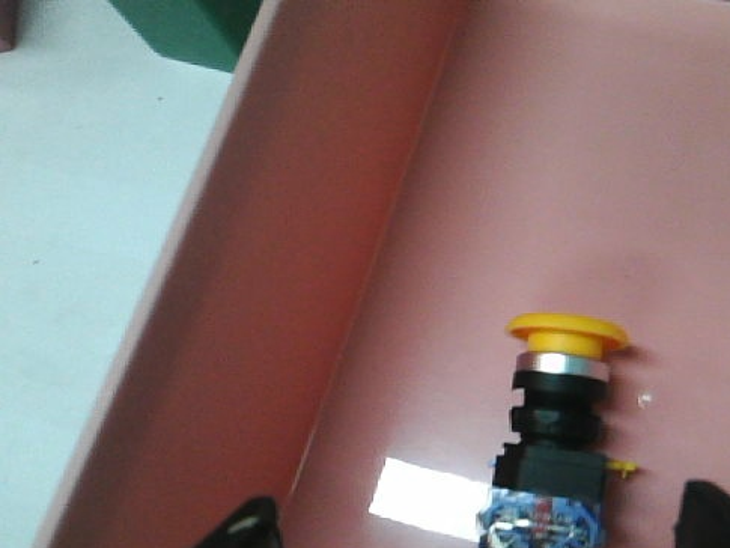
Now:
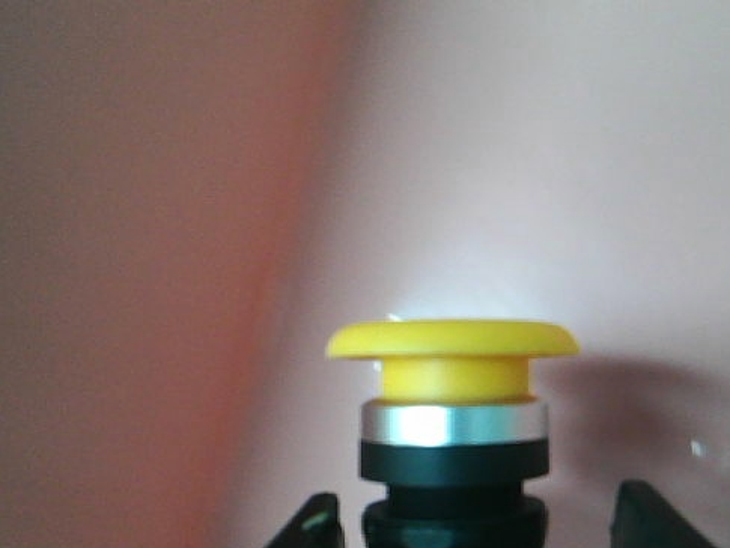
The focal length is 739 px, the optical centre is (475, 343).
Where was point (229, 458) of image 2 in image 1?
[314, 418]
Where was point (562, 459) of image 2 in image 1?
hidden
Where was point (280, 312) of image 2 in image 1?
[349, 318]
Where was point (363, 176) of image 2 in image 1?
[406, 228]
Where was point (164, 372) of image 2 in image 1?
[288, 337]
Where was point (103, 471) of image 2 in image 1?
[252, 393]
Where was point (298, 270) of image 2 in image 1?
[362, 290]
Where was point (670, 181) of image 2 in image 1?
[610, 224]
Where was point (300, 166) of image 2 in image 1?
[366, 219]
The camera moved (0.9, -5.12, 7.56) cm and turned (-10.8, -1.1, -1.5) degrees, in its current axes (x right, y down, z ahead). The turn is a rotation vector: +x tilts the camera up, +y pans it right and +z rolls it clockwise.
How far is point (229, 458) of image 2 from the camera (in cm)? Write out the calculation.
Match in image 1: (314, 418)
Lens distortion: small
With the camera's turn undone = (314, 418) rotated by (10.8, 1.1, 1.5) degrees = (329, 274)
Parallax in y = 274 − 458 = -184 px
Pixels from centre = 274 − 343 = -69 px
Depth = (focal length × move down − pixels from centre × move ahead) / parallax = (739 × (-5.12) − (-69) × 7.56) / (-184) = (-3783.68 − (-521.64)) / (-184) = -3262.04 / (-184) = 17.7 cm
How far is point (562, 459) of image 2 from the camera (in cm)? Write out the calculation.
Match in image 1: hidden, so can't triangulate
Depth by eye ≈ 17.2 cm
